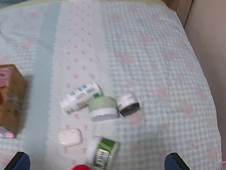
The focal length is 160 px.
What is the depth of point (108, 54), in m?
0.476
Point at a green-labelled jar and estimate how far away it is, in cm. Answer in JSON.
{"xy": [104, 152], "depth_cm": 31.4}
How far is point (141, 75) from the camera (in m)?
0.444
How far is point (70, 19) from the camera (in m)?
0.553
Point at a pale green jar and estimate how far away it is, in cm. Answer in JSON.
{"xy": [104, 106], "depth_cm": 36.4}
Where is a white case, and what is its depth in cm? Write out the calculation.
Position in the image: (70, 137)
Edges: (59, 141), (81, 134)
Size in pixels = √((81 - 59)² + (141 - 134)²) = 23 px
True size ≈ 5.7 cm
Distance = focal length · true size / size in pixels = 160 · 5.7 / 23 = 39.7 cm
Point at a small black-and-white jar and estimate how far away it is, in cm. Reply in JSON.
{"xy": [128, 104], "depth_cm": 37.4}
